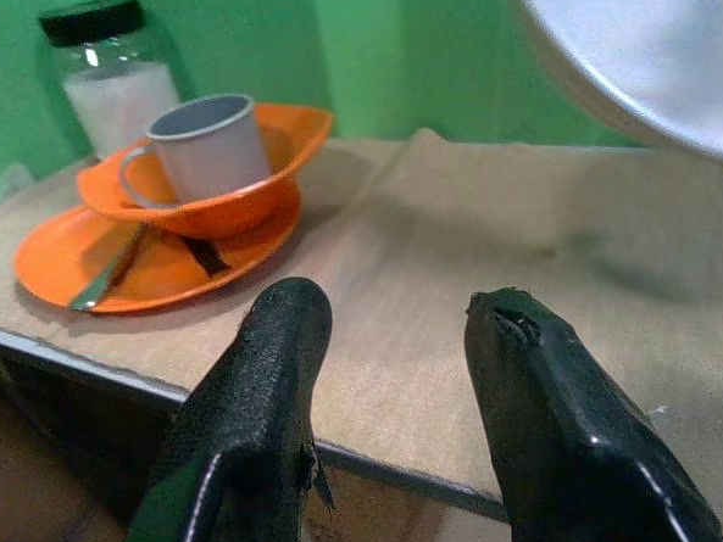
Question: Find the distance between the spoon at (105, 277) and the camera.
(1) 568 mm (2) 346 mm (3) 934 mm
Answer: 2

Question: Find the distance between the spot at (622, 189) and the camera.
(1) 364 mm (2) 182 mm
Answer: 1

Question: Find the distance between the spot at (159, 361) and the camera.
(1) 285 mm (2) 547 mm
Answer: 1

